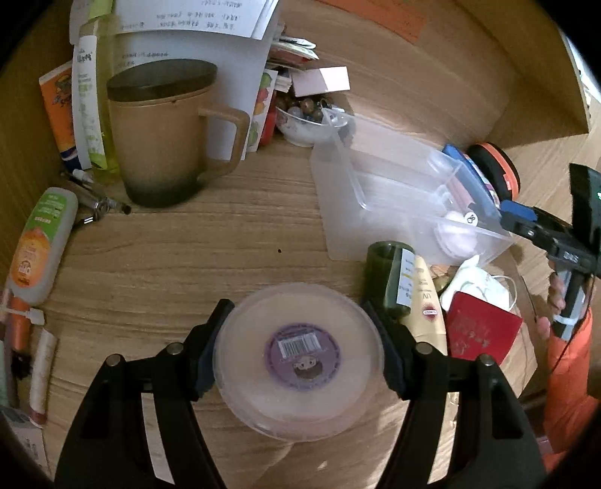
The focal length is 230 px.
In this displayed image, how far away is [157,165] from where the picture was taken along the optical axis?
0.461 feet

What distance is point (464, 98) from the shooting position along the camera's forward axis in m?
0.311

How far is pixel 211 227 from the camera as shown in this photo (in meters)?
0.185

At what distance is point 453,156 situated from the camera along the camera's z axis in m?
0.388

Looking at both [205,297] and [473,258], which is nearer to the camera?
[205,297]

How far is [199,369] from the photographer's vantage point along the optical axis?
0.214ft

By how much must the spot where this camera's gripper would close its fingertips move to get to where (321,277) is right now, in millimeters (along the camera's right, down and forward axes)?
(18, -7, 57)

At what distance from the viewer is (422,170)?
0.308 meters

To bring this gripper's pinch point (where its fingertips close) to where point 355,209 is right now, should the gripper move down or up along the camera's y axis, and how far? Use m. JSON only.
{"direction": "up", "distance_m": 0.057}

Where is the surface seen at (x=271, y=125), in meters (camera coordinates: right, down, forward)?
(-0.033, -0.133, 0.237)

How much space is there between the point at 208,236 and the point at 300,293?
0.115 meters

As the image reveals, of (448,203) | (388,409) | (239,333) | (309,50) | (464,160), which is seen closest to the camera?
(239,333)

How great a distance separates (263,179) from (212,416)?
21.9 cm

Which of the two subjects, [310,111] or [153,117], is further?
[310,111]

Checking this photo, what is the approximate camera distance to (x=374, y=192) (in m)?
0.284

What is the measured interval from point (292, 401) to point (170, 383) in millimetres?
42

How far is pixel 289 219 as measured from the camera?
0.215 m

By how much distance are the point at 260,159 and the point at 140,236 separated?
162 millimetres

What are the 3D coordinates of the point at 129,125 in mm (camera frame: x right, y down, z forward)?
(-113, -78, 107)

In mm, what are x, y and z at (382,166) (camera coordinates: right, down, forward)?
(118, -108, 301)

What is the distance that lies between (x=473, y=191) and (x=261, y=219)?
1.022ft

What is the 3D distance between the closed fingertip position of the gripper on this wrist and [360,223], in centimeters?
6.9

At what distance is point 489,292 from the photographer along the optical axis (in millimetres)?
178

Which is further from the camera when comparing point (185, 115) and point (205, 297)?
point (205, 297)

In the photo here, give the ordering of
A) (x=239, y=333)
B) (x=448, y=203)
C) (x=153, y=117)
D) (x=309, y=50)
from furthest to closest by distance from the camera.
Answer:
(x=448, y=203) → (x=309, y=50) → (x=153, y=117) → (x=239, y=333)

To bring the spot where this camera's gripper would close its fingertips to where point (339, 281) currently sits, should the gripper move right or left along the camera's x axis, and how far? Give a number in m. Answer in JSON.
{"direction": "right", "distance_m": 0.033}

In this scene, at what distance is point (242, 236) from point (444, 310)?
0.192 metres
